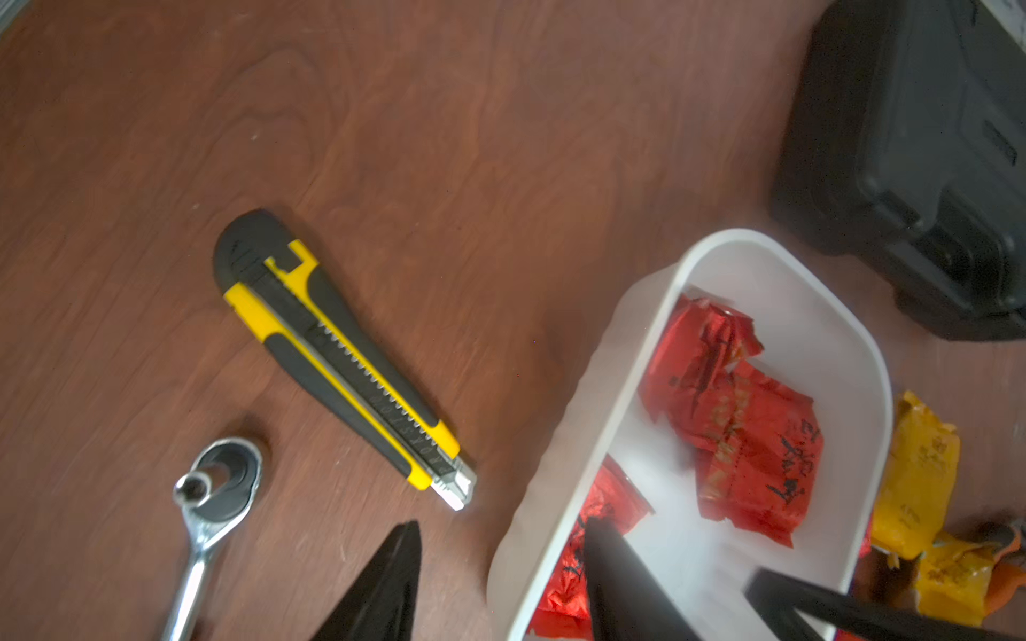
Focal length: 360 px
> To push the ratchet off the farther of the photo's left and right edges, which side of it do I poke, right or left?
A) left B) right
A) left
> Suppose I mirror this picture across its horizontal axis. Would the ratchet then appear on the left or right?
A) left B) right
A) left
